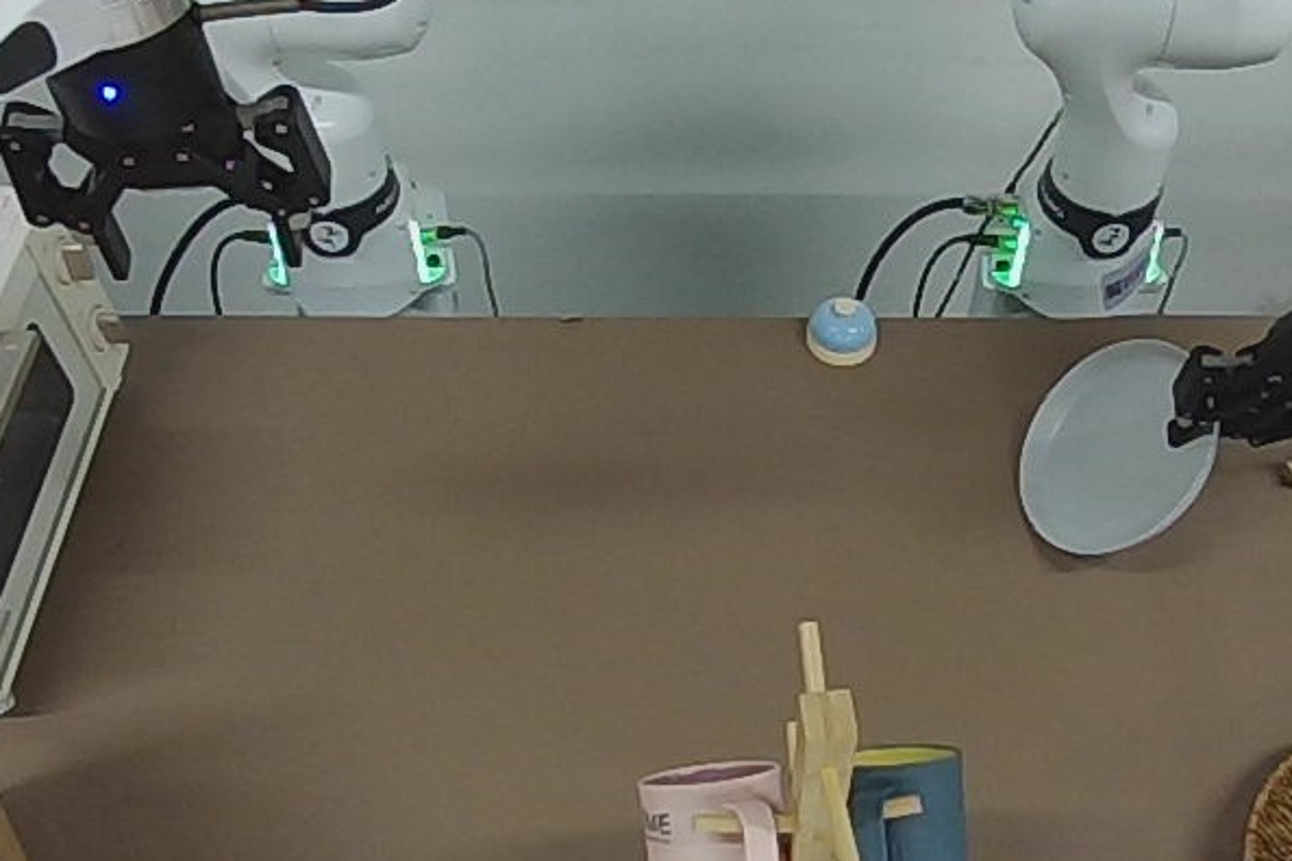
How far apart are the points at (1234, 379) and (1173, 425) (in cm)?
8.1
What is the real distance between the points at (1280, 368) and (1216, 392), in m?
0.072
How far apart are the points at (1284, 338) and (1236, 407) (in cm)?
7.0
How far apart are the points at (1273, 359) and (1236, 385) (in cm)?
3.8
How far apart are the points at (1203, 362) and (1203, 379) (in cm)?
1.3
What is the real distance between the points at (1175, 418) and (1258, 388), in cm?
8.1
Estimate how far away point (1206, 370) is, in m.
0.965
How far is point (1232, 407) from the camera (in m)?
0.991
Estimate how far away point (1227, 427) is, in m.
1.027
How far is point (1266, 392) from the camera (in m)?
0.970
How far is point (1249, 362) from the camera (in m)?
0.961
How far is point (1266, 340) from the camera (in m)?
0.951
